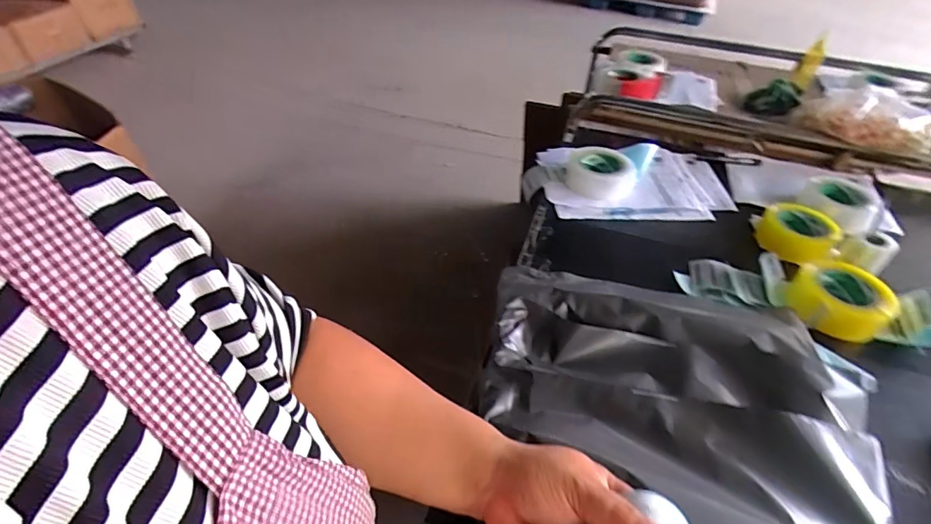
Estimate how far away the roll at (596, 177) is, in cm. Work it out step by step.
Opposite edges: (564, 174), (637, 174)
Physical size: about 14.5 cm
Size in the image = 637 - 564 = 73 px
Focal length: about 480 px
Depth = focal length * physical size / size in the image = 480 * 14.5 / 73 = 95.3 cm
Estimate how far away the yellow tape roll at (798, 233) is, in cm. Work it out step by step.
Opposite edges: (753, 234), (843, 234)
Physical size: about 15.5 cm
Size in the image = 843 - 753 = 90 px
Depth = focal length * physical size / size in the image = 480 * 15.5 / 90 = 82.7 cm
